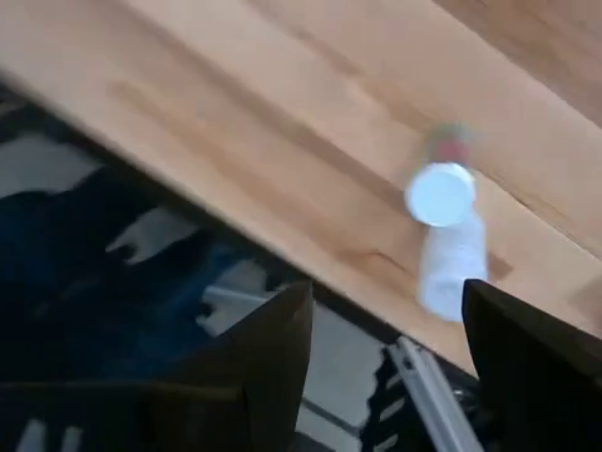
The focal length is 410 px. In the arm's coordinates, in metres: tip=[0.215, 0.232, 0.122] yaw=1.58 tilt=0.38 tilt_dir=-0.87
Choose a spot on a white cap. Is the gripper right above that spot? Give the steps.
White cap: at (439, 195)
Where the gripper would land: (434, 173)
Error right in the image ≈ 0.003 m
Error up in the image ≈ -0.009 m
Image right, in the arm's axes = (cos(yaw), sin(yaw)) = (cos(1.58), sin(1.58)) = (-0.009, 1.000)
Image up, in the arm's axes = (-sin(yaw), cos(yaw)) = (-1.000, -0.009)
Move = error right * image right + error up * image up = 0.003 * (-0.009, 1.000) + (-0.009) * (-1.000, -0.009) = (0.009, 0.003) m
Target = tip + move = (0.215, 0.232) + (0.009, 0.003) = (0.224, 0.235) m
Distance to move = sqrt(0.009^2 + 0.003^2) = 0.009 m
Lined up (within 0.02 m)? 0.009 < 0.02, so yes
